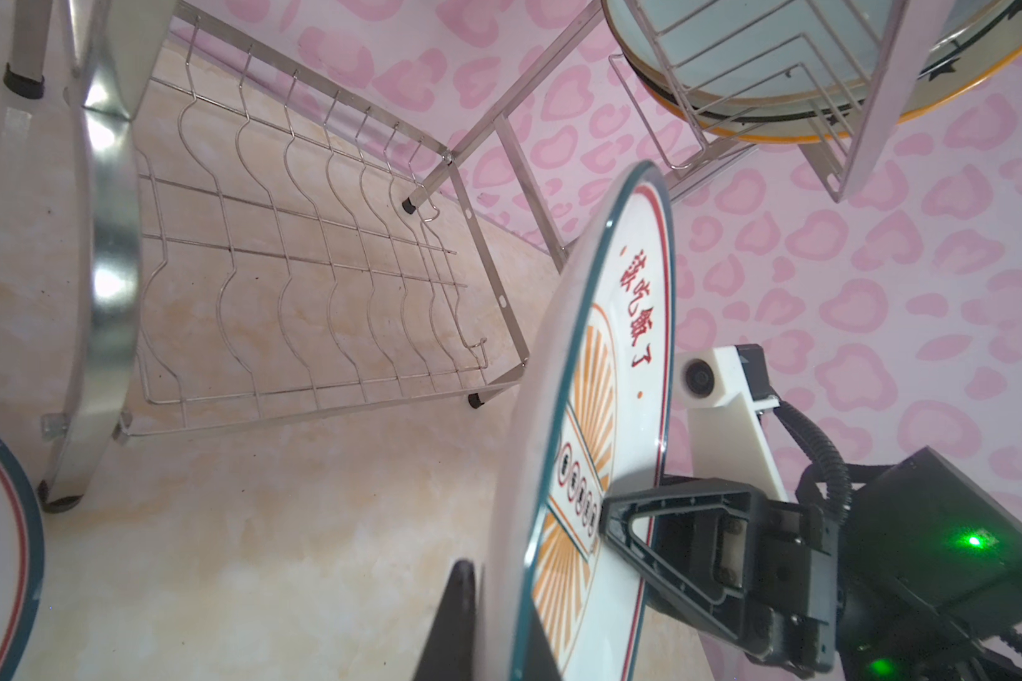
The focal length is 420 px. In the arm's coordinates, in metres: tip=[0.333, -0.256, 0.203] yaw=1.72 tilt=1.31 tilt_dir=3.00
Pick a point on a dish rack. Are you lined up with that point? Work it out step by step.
Dish rack: at (363, 289)
Going straight down, the gripper lands at: (175, 668)
Gap right in the picture ≈ 0.042 m
Gap up in the picture ≈ 0.269 m
Picture right, in the arm's axes = (cos(yaw), sin(yaw)) = (cos(1.72), sin(1.72)) = (-0.149, 0.989)
Picture up, in the arm's axes = (-sin(yaw), cos(yaw)) = (-0.989, -0.149)
Move = gap right × picture right + gap up × picture up = 0.042 × (-0.149, 0.989) + 0.269 × (-0.989, -0.149) = (-0.272, 0.001) m
Goal = tip + move = (0.333, -0.256) + (-0.272, 0.001) = (0.061, -0.255) m
Length of the move = √((-0.272)² + 0.001²) = 0.272 m
Lined up (within 0.02 m)? 0.272 ≥ 0.02, so no
